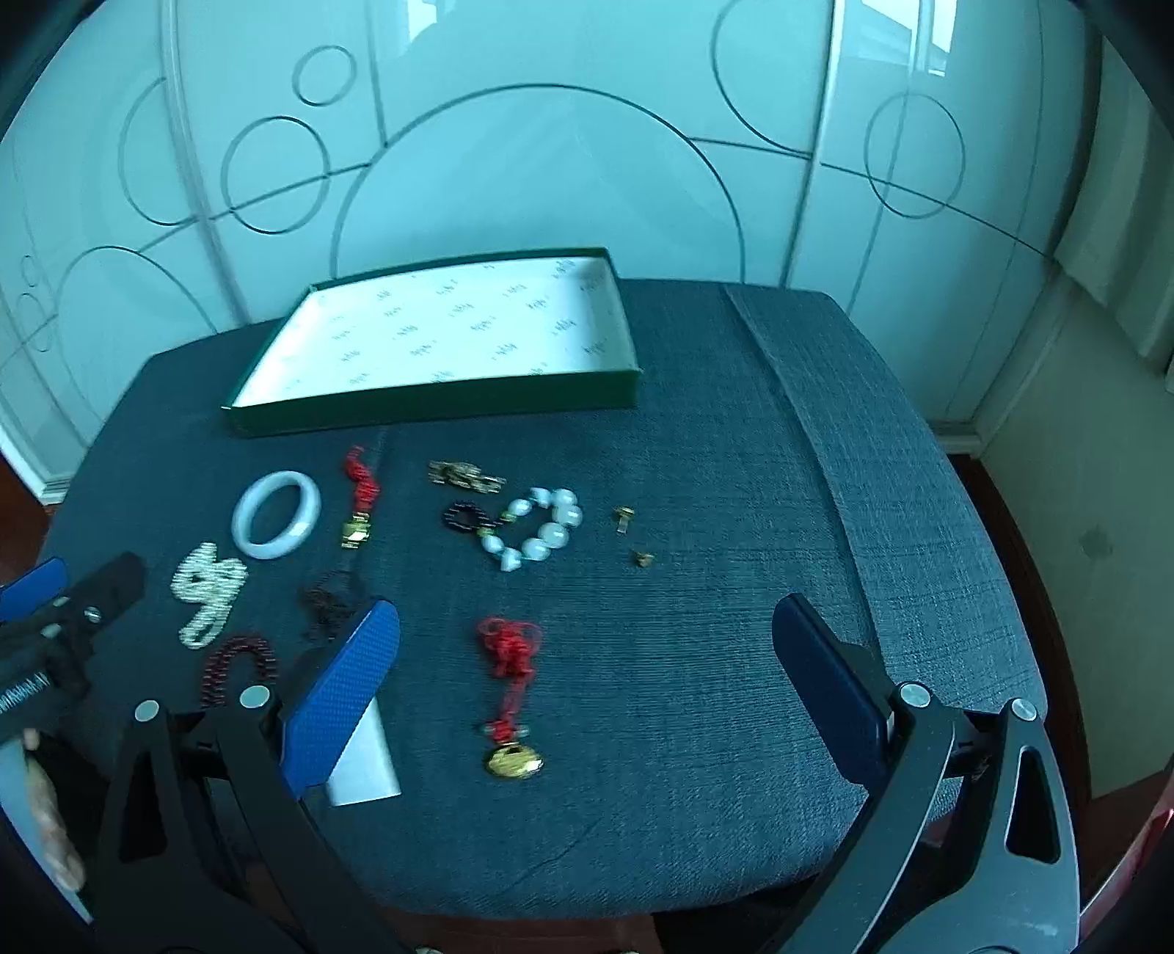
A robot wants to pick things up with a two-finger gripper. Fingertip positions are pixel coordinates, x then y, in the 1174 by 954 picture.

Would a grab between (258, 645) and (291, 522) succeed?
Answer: No

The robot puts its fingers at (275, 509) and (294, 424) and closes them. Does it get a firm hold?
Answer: No

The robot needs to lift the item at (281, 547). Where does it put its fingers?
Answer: [[234, 560], [321, 473]]

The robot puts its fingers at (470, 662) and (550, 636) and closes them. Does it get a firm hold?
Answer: Yes

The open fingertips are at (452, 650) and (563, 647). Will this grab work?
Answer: Yes

